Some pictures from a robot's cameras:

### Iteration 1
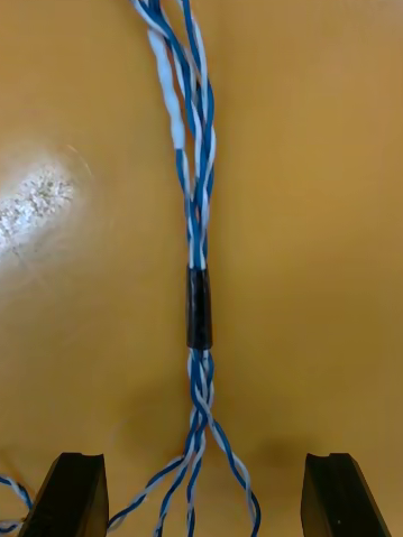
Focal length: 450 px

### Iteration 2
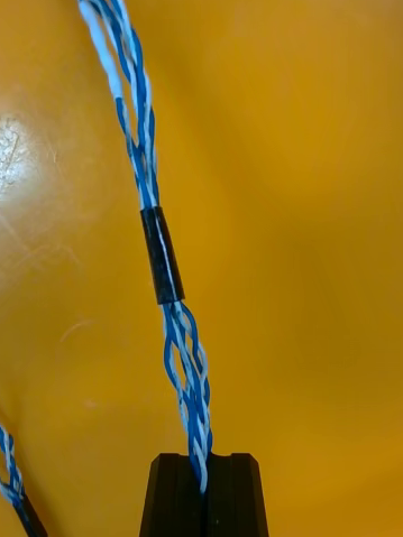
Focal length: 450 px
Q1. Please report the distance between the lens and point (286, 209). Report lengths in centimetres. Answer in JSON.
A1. {"estimate_cm": 11.7}

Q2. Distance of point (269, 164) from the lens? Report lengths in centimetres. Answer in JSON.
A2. {"estimate_cm": 11.3}

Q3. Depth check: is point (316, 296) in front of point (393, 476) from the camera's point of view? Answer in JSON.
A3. {"estimate": true}

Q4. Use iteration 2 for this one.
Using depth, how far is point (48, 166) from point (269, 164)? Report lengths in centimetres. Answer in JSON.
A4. {"estimate_cm": 5.7}

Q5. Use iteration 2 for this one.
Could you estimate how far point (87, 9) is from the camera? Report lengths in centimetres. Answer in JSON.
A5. {"estimate_cm": 9.6}

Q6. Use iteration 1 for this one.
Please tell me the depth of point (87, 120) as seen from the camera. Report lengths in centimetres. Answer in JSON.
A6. {"estimate_cm": 9.3}

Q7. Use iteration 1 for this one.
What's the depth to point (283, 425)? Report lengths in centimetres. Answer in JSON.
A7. {"estimate_cm": 11.3}

